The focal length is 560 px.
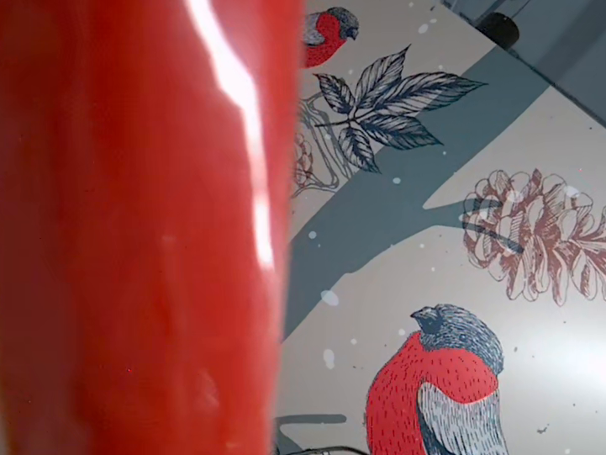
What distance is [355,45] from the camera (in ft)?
2.93

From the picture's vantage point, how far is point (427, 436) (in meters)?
0.80

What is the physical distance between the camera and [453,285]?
2.742 feet

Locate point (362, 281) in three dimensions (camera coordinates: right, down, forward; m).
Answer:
(0.071, 0.069, 0.831)

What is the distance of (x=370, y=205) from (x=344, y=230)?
4.8 centimetres

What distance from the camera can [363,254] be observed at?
33.01 inches

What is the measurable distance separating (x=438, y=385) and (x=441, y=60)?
41.6cm

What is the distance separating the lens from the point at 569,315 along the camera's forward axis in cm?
83.6

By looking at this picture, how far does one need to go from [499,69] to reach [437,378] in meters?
0.40

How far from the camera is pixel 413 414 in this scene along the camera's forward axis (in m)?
0.81

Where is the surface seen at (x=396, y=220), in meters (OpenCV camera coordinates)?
(0.115, -0.008, 0.848)

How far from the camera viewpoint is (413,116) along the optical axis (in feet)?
2.87

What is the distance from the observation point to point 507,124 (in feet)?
2.87

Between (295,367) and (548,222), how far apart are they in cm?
36.6

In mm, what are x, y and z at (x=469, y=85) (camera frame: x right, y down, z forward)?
(211, -182, 882)

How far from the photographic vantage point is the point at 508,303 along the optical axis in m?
0.83

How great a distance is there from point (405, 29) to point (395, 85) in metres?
0.08

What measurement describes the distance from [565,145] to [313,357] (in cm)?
41.5
